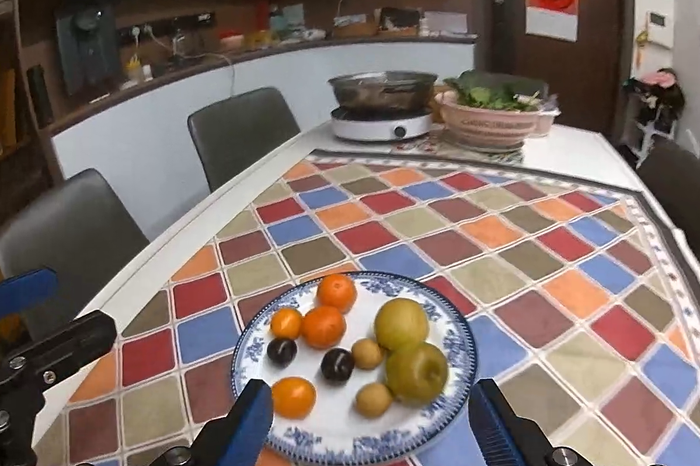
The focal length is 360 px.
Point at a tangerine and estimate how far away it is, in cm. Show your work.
Location: (324, 323)
Opposite edges: (301, 327), (345, 327)
Apparent size = 345 - 301 = 44 px
True size ~ 3.9 cm
Distance = focal length * true size / apparent size = 360 * 3.9 / 44 = 31.9 cm
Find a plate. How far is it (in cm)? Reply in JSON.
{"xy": [334, 437], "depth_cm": 25.0}
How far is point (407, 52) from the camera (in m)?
1.587
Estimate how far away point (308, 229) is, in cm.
49.6
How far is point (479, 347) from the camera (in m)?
0.318
